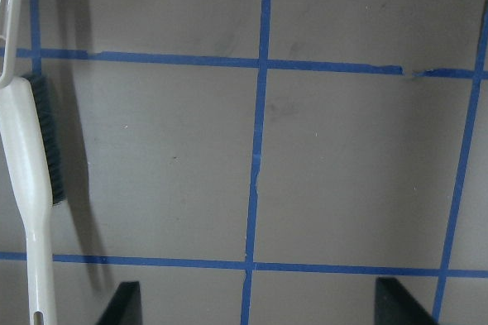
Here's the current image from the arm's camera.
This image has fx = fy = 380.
Estimate the straight-line distance from the gripper tips to the brush handle seen at (x=16, y=110). -> 12.5 in
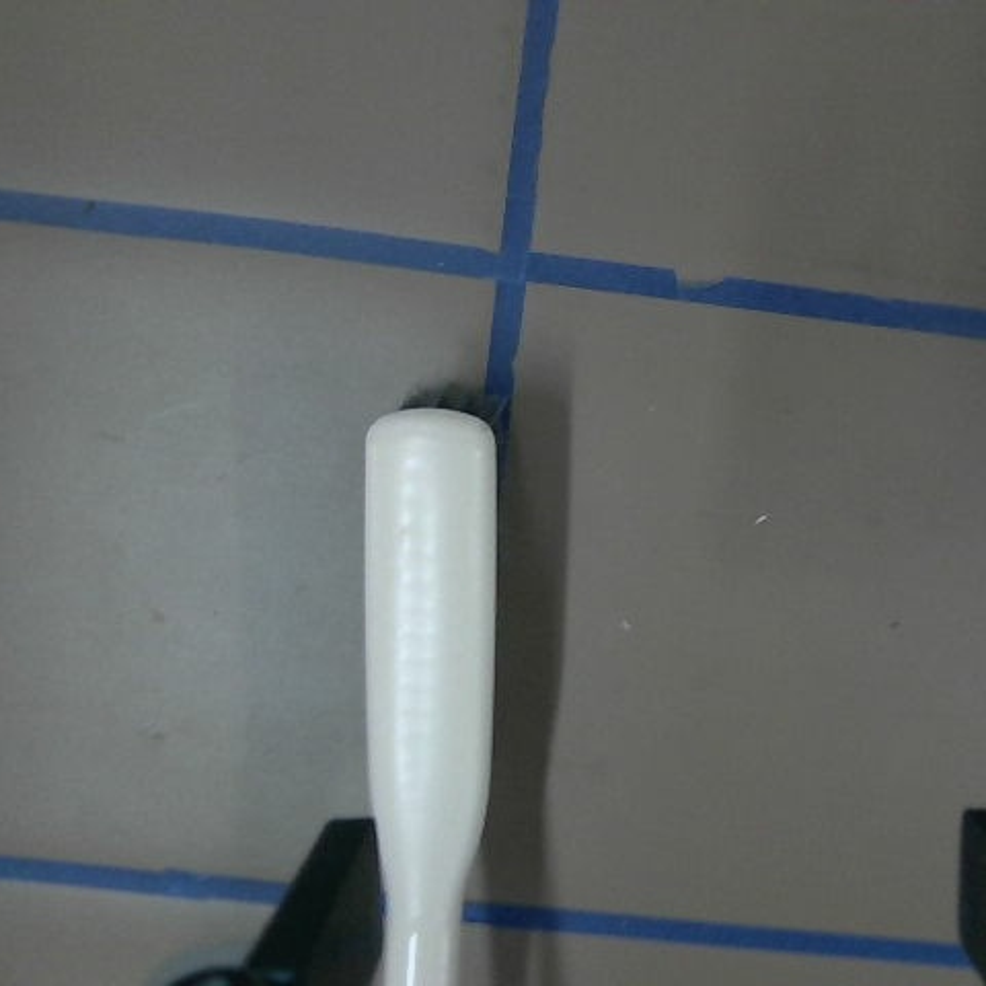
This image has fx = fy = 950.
Estimate the straight-line distance from the gripper tips to the brush handle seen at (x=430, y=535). -> 5.5 in
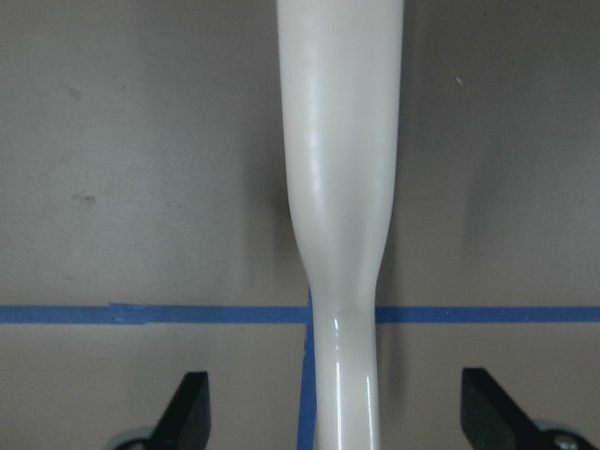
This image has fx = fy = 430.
Estimate the straight-line distance from the gripper tips to the brush handle. -> 4.6 in
